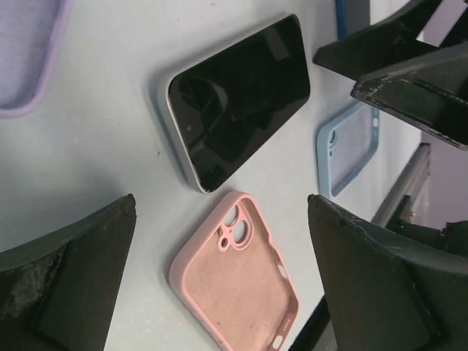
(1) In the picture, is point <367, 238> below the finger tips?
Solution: yes
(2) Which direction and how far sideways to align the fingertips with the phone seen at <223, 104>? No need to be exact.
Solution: 3 millimetres right
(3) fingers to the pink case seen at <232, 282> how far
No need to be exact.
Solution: 92 millimetres
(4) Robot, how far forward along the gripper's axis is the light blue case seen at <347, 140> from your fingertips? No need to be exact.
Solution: 156 millimetres
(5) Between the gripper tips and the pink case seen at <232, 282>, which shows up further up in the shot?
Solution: the gripper tips
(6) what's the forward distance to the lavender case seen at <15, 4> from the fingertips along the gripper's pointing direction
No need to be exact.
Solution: 28 millimetres
